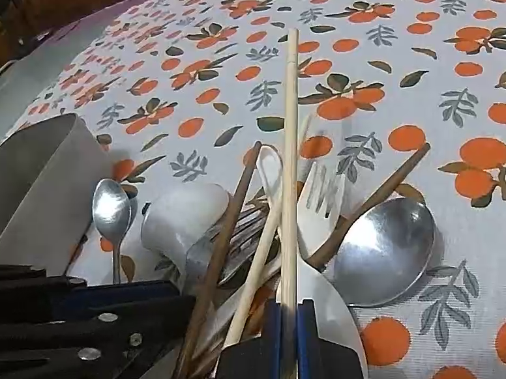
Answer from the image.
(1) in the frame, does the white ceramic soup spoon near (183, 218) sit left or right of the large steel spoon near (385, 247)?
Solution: left
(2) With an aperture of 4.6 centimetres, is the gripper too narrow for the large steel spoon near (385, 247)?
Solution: no
